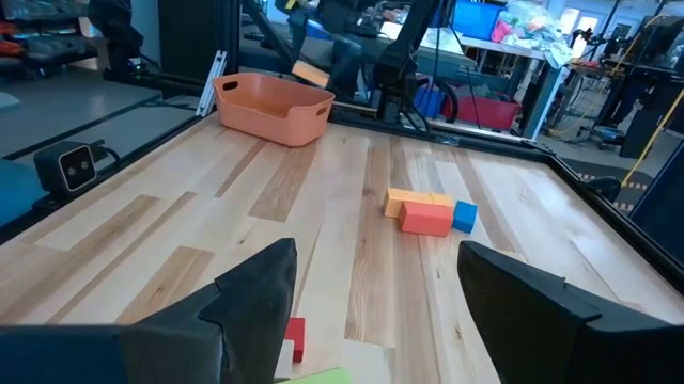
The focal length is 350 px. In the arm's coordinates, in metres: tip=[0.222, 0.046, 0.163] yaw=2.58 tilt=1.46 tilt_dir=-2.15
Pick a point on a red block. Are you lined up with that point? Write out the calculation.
Red block: pixel (425, 219)
Going straight down, the gripper lands: below the picture
Gap right in the picture ≈ 0.111 m
Gap up in the picture ≈ 0.284 m
Picture right, in the arm's axes = (cos(yaw), sin(yaw)) = (cos(2.58), sin(2.58)) = (-0.846, 0.533)
Picture up, in the arm's axes = (-sin(yaw), cos(yaw)) = (-0.533, -0.846)
Move = gap right * picture right + gap up * picture up = 0.111 * (-0.846, 0.533) + 0.284 * (-0.533, -0.846) = (-0.245, -0.181) m
Target = tip + move = (0.222, 0.046) + (-0.245, -0.181) = (-0.023, -0.135) m
Length of the move = sqrt((-0.245)^2 + (-0.181)^2) = 0.305 m
Lined up (within 0.02 m)? 0.305 >= 0.02, so no
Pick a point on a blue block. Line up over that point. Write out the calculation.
Blue block: pixel (466, 209)
Going straight down, the gripper lands: below the picture
Gap right in the picture ≈ 0.180 m
Gap up in the picture ≈ 0.333 m
Picture right, in the arm's axes = (cos(yaw), sin(yaw)) = (cos(2.58), sin(2.58)) = (-0.846, 0.533)
Picture up, in the arm's axes = (-sin(yaw), cos(yaw)) = (-0.533, -0.846)
Move = gap right * picture right + gap up * picture up = 0.180 * (-0.846, 0.533) + 0.333 * (-0.533, -0.846) = (-0.330, -0.186) m
Target = tip + move = (0.222, 0.046) + (-0.330, -0.186) = (-0.108, -0.140) m
Length of the move = sqrt((-0.330)^2 + (-0.186)^2) = 0.379 m
Lined up already (within 0.02 m)? 0.379 >= 0.02, so no
